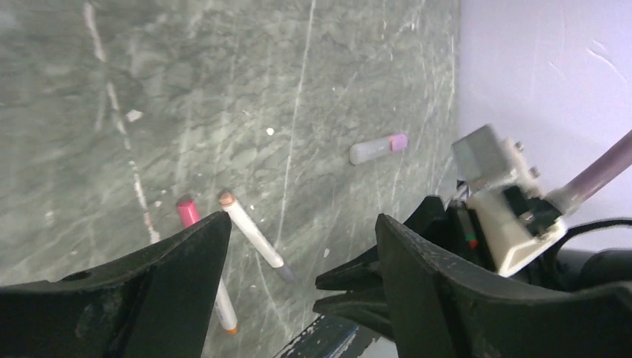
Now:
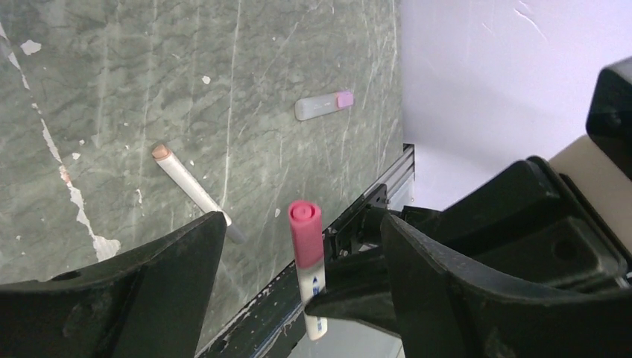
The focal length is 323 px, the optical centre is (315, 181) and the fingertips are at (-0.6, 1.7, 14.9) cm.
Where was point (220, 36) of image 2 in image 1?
[285, 91]
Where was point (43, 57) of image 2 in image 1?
[142, 122]
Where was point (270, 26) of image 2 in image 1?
[331, 78]
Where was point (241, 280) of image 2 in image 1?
[287, 317]
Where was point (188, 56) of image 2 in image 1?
[256, 111]
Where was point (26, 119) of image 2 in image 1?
[125, 174]
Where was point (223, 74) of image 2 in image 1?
[286, 125]
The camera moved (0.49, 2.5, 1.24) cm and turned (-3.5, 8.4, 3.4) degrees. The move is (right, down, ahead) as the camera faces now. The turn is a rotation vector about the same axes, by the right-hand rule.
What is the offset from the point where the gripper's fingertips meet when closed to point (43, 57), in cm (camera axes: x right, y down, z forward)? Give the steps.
In image 1: (142, 122)
Lens distortion: small
Corrected for the turn = (142, 122) rotated by (3.5, -8.4, -3.4) degrees = (68, 107)
Shift in y = 107 - 57 = 50 px
Pixels from centre = 107 - 181 = -74 px
Depth = (focal length * move down - pixels from centre * move ahead) / shift = (323 * 2.5 - (-74) * 1.24) / 50 = (807.5 - (-91.76)) / 50 = 899.26 / 50 = 18.0 cm
Right of the camera ≈ -15.4 cm
Down from the camera ≈ -7.0 cm
Offset = (right, down, depth) - fingertips = (-15.4, -7.0, 18.0) - (-0.6, 1.7, 14.9) = (-14.8, -8.7, 3.1) cm
Between the fingers? no
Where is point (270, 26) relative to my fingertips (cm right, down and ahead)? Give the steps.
In image 1: (331, 78)
Lens distortion: small
Corrected for the turn = (331, 78) rotated by (3.5, -8.4, -3.4) degrees = (276, 56)
Shift in y = 56 - 26 = 30 px
Pixels from centre = 56 - 181 = -125 px
Depth = (focal length * move down - pixels from centre * move ahead) / shift = (323 * 2.5 - (-125) * 1.24) / 30 = (807.5 - (-155)) / 30 = 962.5 / 30 = 32.1 cm
Right of the camera = (x - centre x) * depth / focal length = (270 - 315) * 32.1 / 323 = -4.5 cm
Down from the camera = (y - centre y) * depth / focal length = (26 - 181) * 32.1 / 323 = -15.4 cm
Offset = (right, down, depth) - fingertips = (-4.5, -15.4, 32.1) - (-0.6, 1.7, 14.9) = (-3.9, -17.1, 17.2) cm
Between the fingers? no
